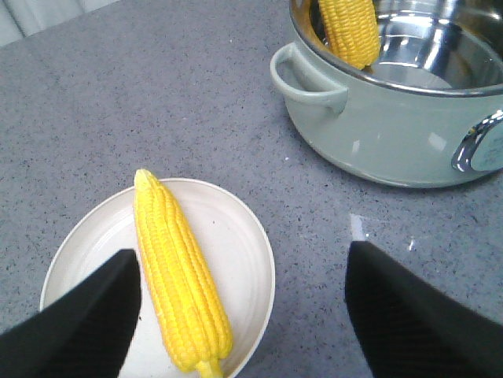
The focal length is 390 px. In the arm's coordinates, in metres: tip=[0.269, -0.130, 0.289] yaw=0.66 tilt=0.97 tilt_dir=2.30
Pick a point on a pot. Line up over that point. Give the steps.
Pot: at (413, 120)
Going straight down, the gripper lands at: (269, 367)
Error right in the image ≈ 0.116 m
Error up in the image ≈ 0.151 m
Image right, in the arm's axes = (cos(yaw), sin(yaw)) = (cos(0.66), sin(0.66)) = (0.790, 0.613)
Image up, in the arm's axes = (-sin(yaw), cos(yaw)) = (-0.613, 0.790)
Move = error right * image right + error up * image up = 0.116 * (0.790, 0.613) + 0.151 * (-0.613, 0.790) = (-0.001, 0.190) m
New position = tip + move = (0.269, -0.130) + (-0.001, 0.190) = (0.268, 0.060) m
Length of the move = sqrt((-0.001)^2 + 0.190^2) = 0.190 m
Lined up before the move (within 0.02 m)? 0.190 >= 0.02, so no
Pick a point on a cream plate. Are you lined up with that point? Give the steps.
Cream plate: at (231, 235)
Going straight down, the gripper lands at: (269, 367)
Error right in the image ≈ -0.030 m
Error up in the image ≈ 0.108 m
Image right, in the arm's axes = (cos(yaw), sin(yaw)) = (cos(0.66), sin(0.66)) = (0.790, 0.613)
Image up, in the arm's axes = (-sin(yaw), cos(yaw)) = (-0.613, 0.790)
Move = error right * image right + error up * image up = -0.030 * (0.790, 0.613) + 0.108 * (-0.613, 0.790) = (-0.090, 0.067) m
New position = tip + move = (0.269, -0.130) + (-0.090, 0.067) = (0.179, -0.063) m
Length of the move = sqrt((-0.090)^2 + 0.067^2) = 0.112 m
Lined up (within 0.02 m)? 0.112 >= 0.02, so no
